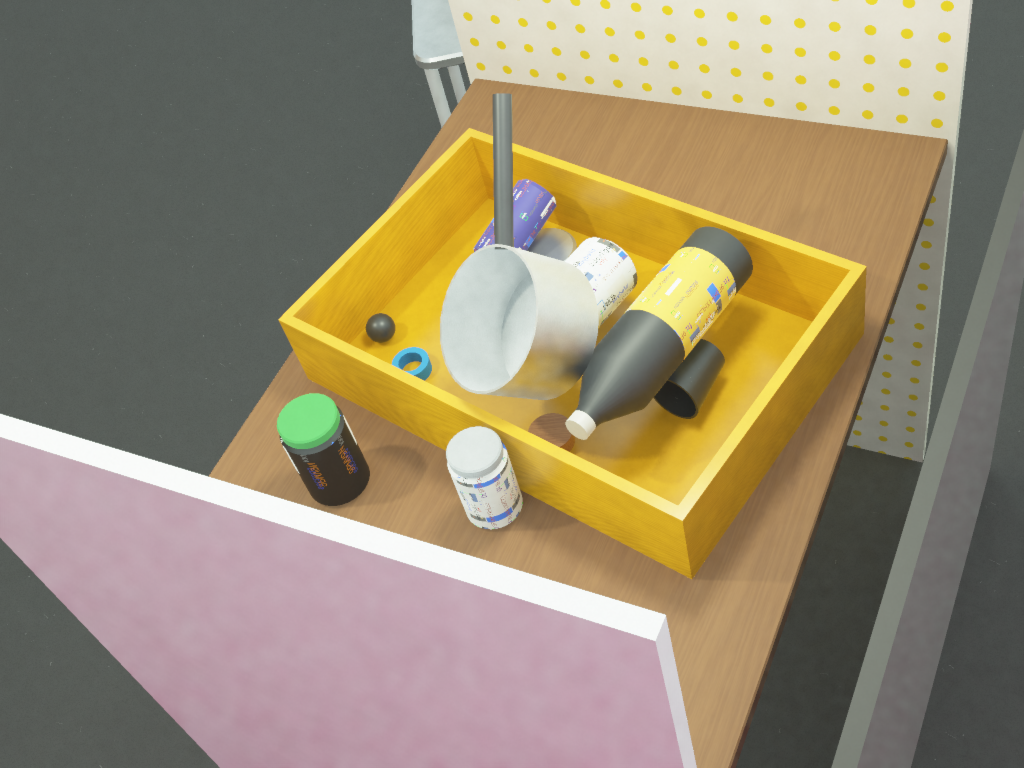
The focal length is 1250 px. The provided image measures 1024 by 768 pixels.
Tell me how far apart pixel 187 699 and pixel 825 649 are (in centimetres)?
109.7

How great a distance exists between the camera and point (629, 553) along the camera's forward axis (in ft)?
4.613

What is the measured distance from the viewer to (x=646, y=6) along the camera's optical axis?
175.8cm

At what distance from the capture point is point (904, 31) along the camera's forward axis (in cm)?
161.7

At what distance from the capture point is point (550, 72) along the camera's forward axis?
1.934 m

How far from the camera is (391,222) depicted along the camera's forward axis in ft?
5.460

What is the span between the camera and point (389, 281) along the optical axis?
1.709 metres

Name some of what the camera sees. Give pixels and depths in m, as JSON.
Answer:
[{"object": "cup", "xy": [691, 381], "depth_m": 1.460}]

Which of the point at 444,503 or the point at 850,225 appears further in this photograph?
the point at 850,225

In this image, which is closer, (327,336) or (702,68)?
(327,336)

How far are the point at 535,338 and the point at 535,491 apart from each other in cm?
21.4

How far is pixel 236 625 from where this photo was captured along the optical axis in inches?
47.21

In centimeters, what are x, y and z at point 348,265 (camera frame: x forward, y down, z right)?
(162.7, -15.5, -21.3)

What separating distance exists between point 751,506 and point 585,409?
0.728ft

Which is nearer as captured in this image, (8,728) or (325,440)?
(325,440)

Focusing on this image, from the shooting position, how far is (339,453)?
4.785 ft

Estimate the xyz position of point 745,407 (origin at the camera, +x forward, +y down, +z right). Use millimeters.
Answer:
(1498, 28, 280)

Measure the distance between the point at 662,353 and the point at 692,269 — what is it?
119mm
